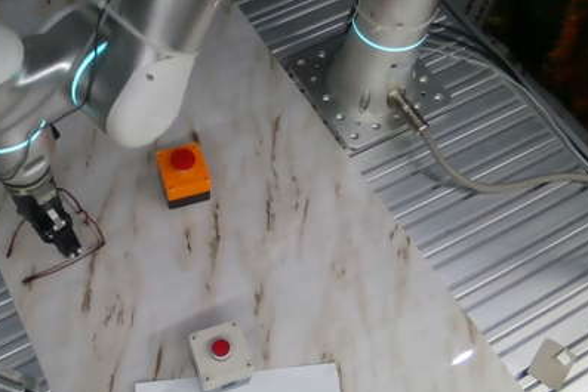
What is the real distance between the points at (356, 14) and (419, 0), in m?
0.118
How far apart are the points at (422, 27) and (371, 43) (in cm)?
8.1
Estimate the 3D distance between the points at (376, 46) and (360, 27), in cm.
4.0
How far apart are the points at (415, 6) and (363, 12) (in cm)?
8.6
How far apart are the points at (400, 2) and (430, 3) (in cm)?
4.9
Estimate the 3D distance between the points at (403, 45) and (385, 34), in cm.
4.0
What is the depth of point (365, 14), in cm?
105.7
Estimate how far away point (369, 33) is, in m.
1.075
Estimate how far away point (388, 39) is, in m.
1.065
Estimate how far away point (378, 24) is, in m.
1.049
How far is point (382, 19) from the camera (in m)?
1.038
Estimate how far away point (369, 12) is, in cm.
104.6
